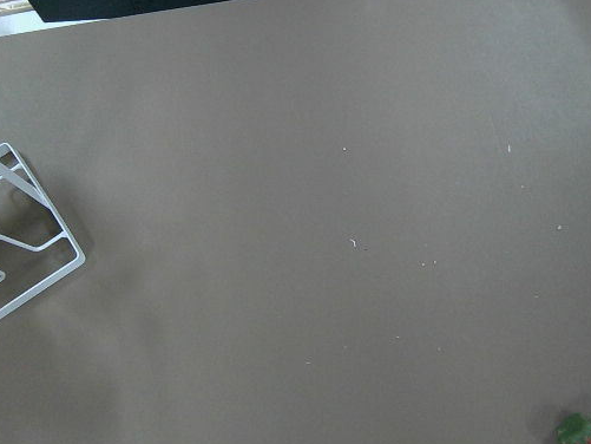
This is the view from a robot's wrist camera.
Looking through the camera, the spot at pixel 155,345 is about 442 millimeters away.
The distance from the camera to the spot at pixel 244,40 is 524 millimeters.
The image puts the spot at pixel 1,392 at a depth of 433 millimeters.
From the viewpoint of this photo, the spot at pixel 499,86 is 503 millimeters away.
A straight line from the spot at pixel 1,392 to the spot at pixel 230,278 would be 196 millimeters long.
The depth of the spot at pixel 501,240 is 460 millimeters.
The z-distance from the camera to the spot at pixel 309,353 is 437 millimeters.
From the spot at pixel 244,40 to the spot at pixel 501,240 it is 299 millimeters.
